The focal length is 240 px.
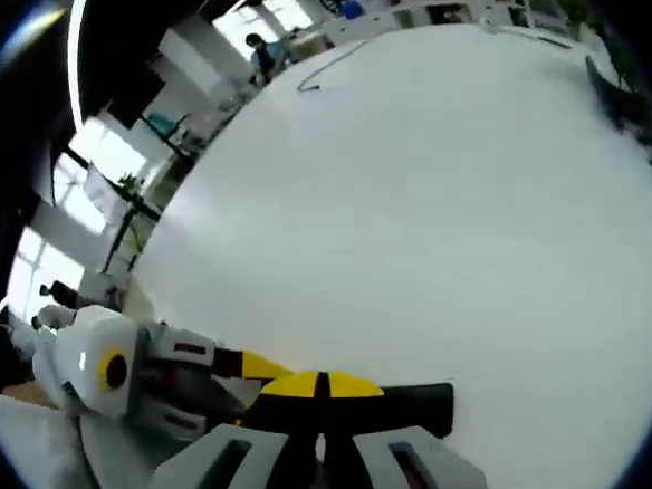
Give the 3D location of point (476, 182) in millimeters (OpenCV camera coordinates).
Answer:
(141, -60, 185)

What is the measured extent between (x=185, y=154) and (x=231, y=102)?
50.10 inches

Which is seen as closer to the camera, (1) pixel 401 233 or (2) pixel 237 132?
(1) pixel 401 233

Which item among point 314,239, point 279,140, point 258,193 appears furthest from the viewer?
point 279,140

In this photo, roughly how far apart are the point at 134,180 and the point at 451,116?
120.74 inches

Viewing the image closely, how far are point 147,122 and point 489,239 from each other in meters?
2.02

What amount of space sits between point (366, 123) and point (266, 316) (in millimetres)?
297

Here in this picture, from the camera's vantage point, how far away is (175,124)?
1386 mm

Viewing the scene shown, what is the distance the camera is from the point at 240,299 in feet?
0.85

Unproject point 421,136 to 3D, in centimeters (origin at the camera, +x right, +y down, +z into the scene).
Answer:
(11.6, -13.2, 24.9)

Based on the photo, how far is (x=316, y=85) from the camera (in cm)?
54.3

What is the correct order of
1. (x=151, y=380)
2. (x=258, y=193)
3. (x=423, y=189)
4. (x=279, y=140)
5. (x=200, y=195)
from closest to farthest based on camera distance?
(x=151, y=380)
(x=423, y=189)
(x=258, y=193)
(x=279, y=140)
(x=200, y=195)

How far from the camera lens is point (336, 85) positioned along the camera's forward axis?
47.2 cm

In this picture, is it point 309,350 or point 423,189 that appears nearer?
point 309,350

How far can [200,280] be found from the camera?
1.068 feet

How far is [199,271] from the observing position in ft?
1.12

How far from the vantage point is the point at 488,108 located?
21.8 cm

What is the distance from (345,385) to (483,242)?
152mm

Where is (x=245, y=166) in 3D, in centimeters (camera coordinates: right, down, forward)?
(-16.8, -16.4, 45.6)

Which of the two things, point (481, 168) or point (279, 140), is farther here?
point (279, 140)

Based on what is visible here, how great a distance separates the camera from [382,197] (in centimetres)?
23.3

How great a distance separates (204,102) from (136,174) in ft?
5.01

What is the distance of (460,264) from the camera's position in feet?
0.53
